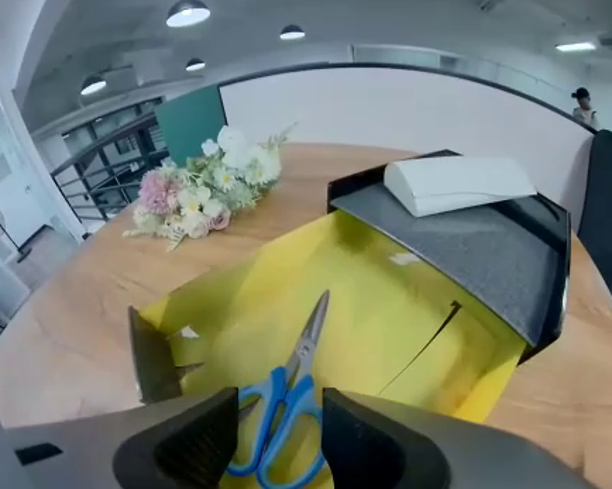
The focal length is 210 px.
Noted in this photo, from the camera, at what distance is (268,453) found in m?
0.088

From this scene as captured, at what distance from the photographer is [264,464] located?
0.083 m

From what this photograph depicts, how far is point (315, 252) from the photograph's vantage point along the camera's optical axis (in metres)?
0.219

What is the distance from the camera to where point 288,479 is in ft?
0.260

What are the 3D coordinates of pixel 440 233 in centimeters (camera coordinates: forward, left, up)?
(16.0, -10.7, 1.2)

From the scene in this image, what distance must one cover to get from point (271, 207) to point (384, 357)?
25.9 centimetres

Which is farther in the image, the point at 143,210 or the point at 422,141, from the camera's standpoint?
the point at 422,141

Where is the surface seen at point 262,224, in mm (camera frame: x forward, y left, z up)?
(294, 59, 28)

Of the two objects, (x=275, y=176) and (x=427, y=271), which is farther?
(x=275, y=176)

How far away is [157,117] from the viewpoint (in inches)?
31.15

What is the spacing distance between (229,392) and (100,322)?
222 millimetres

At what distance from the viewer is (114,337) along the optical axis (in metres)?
0.156

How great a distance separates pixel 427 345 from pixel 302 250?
13.7 cm

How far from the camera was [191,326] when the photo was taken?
6.50 inches

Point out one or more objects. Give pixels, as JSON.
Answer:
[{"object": "black lid", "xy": [490, 257]}]

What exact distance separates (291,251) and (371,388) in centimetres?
13.2

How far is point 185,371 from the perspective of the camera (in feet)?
0.441

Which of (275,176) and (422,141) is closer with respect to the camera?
(275,176)
